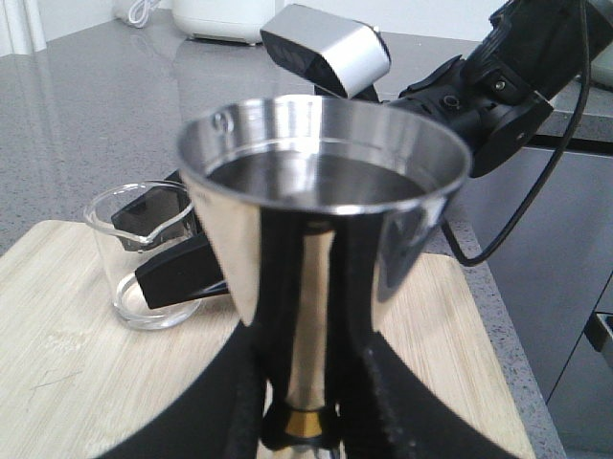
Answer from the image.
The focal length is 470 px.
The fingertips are 0.109 m off the work surface.
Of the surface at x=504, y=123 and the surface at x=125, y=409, the surface at x=125, y=409 is lower.
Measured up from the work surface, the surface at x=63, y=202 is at 0.000 m.
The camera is 0.196 m above the work surface.
